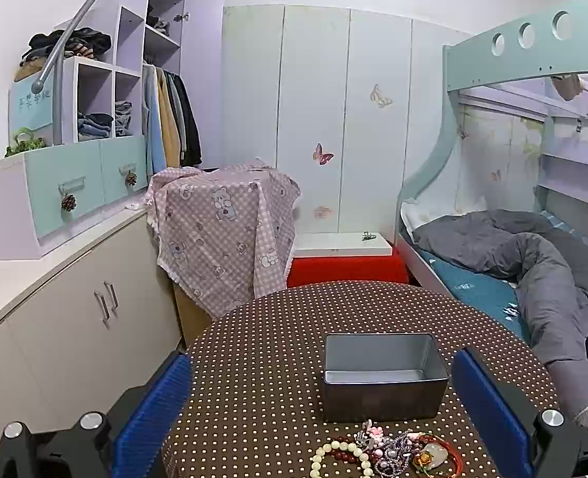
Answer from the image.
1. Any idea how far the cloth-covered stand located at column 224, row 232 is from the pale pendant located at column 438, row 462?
1.125 meters
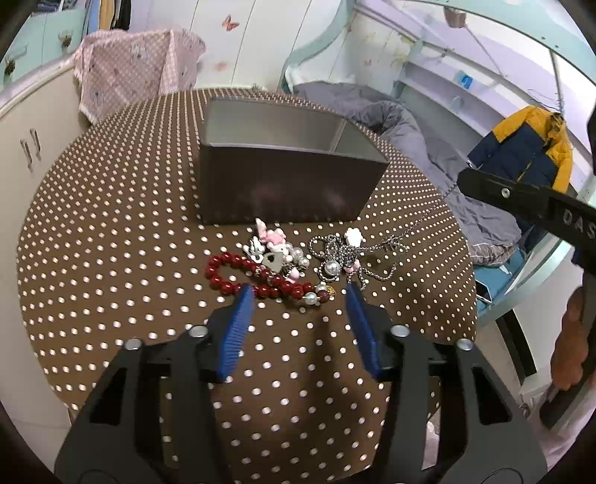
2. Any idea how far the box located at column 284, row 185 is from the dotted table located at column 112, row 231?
0.135 meters
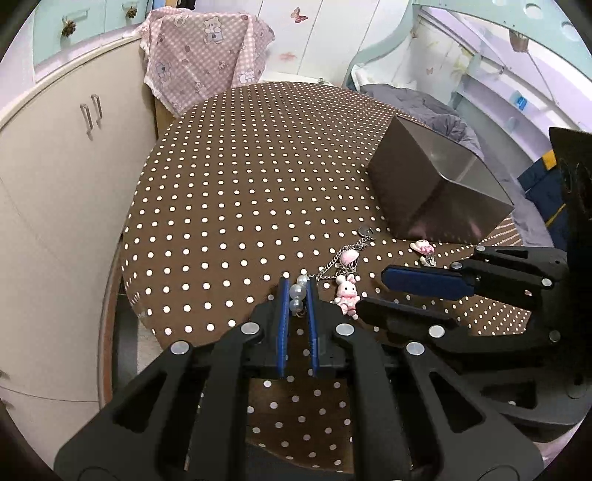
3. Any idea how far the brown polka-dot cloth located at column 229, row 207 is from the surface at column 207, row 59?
0.957 meters
